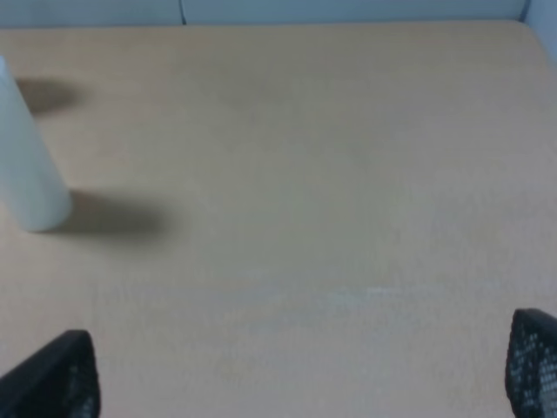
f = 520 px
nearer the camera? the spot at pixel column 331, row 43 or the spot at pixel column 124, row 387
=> Should be the spot at pixel column 124, row 387.
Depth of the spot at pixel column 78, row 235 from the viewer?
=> Somewhere near 44.0 cm.
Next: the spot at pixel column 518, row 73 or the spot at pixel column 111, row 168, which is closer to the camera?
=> The spot at pixel column 111, row 168 sits closer.
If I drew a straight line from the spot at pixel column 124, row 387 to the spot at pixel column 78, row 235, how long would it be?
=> It comes to 14.6 cm.
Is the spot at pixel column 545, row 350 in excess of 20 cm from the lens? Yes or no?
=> No
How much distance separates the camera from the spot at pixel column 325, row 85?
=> Estimated at 57.6 cm.
